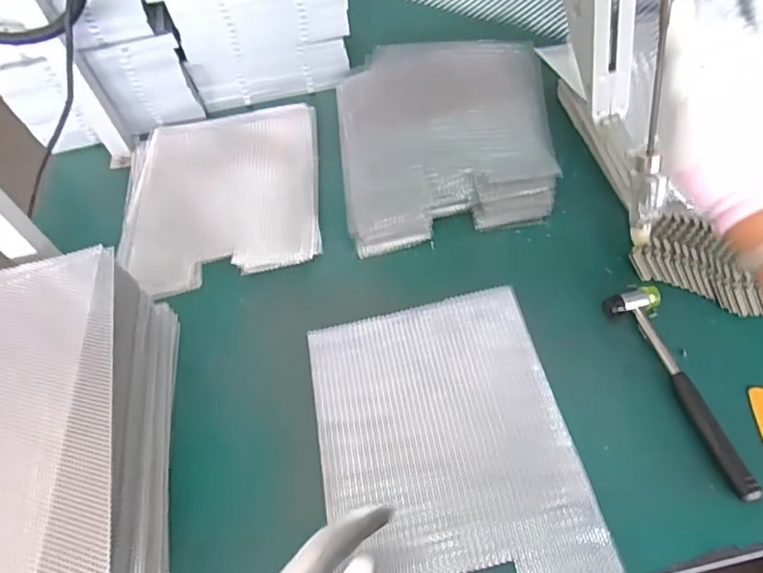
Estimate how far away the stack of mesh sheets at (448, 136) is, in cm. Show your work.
Endpoints: (340, 154), (555, 154)
Physical span ~ 31.3 cm
Span in pixels = 555 - 340 = 215 px
Focal length ~ 520 px
Depth = focal length * physical span / span in pixels = 520 * 31.3 / 215 = 75.7 cm
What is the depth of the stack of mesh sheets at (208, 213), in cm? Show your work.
Endpoints: (119, 243), (322, 243)
Physical span ~ 29.9 cm
Span in pixels = 322 - 119 = 203 px
Depth = focal length * physical span / span in pixels = 520 * 29.9 / 203 = 76.6 cm
